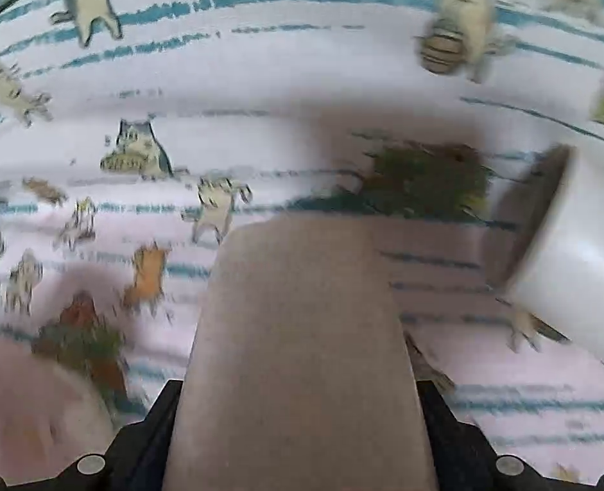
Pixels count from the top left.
Okay, the tabletop at pixel 301,108 versus the brown cup at pixel 301,364: which one's closer to the camera?
The brown cup.
the depth at the spot at pixel 18,14 (metres)?
0.110 m.
What's the range from the camera to the spot at pixel 557,248 (metres)?
0.124 m.
